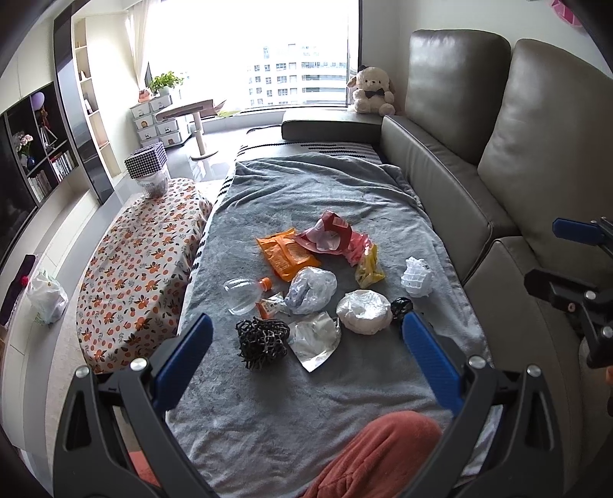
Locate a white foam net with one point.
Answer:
(418, 277)

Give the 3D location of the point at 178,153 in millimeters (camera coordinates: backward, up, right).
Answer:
(-2421, 1187, -1608)

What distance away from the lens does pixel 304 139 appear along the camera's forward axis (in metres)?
1.182

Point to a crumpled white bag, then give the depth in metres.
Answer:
(364,311), 0.477 metres

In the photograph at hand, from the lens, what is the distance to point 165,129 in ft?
7.618

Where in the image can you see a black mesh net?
(263, 342)

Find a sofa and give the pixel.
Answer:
[498,161]

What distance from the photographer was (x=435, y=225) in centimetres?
71.4

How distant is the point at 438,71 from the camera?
598 millimetres

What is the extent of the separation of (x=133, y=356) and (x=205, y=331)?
27.94 inches

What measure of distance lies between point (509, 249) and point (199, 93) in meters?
3.667

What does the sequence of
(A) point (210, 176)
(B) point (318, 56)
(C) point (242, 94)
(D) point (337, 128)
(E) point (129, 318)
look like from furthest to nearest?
(C) point (242, 94)
(B) point (318, 56)
(A) point (210, 176)
(D) point (337, 128)
(E) point (129, 318)

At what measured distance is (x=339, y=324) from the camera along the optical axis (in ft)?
1.640

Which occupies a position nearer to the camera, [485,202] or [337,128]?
[485,202]

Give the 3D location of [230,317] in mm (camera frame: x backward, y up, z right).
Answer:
(-534, -167, -188)

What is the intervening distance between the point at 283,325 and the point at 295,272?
14.9 cm

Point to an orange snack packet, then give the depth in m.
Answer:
(286,256), 0.608 m

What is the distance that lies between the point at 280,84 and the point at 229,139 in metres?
1.173

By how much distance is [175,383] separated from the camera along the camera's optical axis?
2.85 inches

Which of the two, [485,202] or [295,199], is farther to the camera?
[295,199]

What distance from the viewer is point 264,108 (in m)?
2.854

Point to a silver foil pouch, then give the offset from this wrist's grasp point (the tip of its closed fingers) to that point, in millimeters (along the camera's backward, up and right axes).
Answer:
[316, 340], offset (-361, -166, 19)

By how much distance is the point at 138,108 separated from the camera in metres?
2.007
